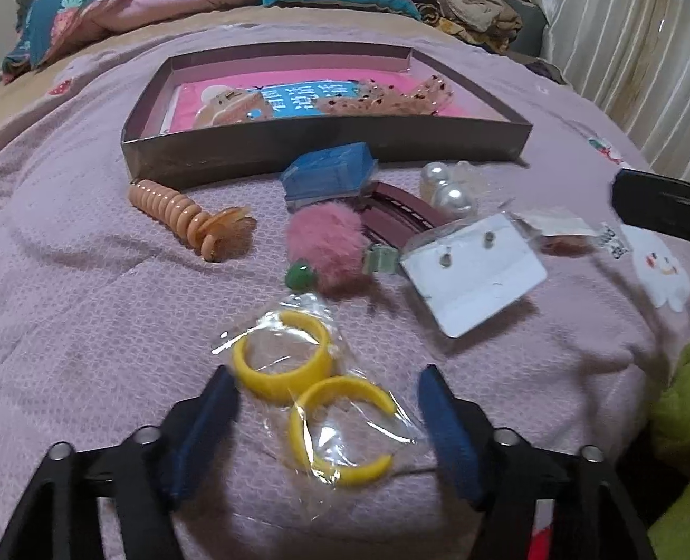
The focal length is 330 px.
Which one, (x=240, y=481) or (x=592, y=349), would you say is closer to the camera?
(x=240, y=481)

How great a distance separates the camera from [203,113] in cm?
17.3

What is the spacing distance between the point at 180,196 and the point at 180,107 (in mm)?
171

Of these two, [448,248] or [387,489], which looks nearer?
[387,489]

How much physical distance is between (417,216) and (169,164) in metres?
0.139

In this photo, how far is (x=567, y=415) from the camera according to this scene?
121mm

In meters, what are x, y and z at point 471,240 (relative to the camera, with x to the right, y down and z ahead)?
(0.056, -0.018, 0.136)

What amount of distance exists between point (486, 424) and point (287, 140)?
169 mm

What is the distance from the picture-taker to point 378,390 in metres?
0.107

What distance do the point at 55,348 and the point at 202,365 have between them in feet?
0.261

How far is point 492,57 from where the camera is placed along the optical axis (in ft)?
1.899

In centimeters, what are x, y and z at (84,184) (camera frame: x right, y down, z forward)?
(-17.9, -6.9, 16.5)

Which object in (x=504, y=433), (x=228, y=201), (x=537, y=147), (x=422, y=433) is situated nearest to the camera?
(x=504, y=433)

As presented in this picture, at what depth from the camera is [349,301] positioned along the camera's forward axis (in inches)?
5.44

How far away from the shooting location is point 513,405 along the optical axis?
0.117m

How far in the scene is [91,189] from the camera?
0.533 feet

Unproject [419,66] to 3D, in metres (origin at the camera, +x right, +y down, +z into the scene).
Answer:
(0.099, -0.272, 0.342)

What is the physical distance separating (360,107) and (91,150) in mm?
221

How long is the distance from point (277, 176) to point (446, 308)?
12.6 centimetres

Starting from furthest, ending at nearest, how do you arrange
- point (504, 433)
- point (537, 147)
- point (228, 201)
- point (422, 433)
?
point (537, 147)
point (228, 201)
point (422, 433)
point (504, 433)

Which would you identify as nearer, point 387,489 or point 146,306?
point 387,489

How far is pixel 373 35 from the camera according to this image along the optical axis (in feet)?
1.711

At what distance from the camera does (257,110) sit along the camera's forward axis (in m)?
0.201
